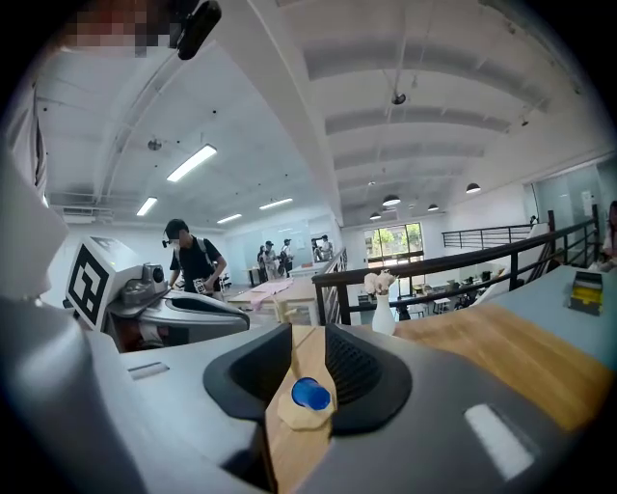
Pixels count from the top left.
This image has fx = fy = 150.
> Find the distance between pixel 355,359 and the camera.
approx. 8 cm
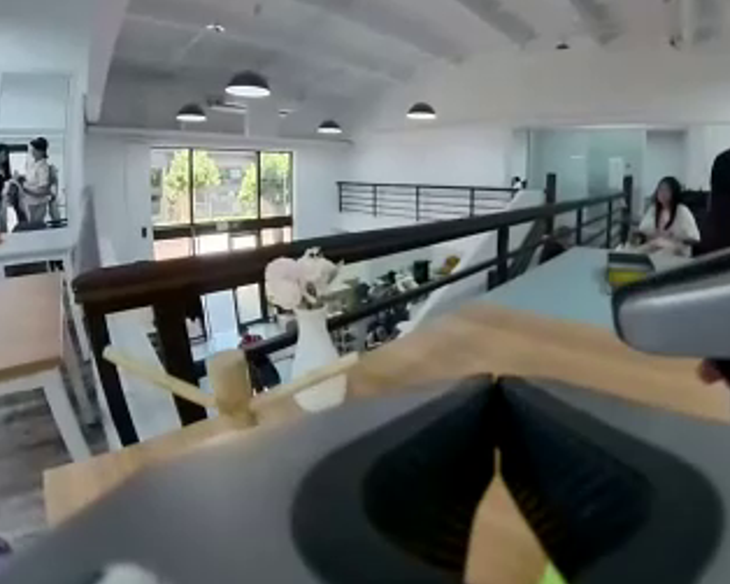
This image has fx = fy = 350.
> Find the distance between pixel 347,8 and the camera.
approx. 394 cm
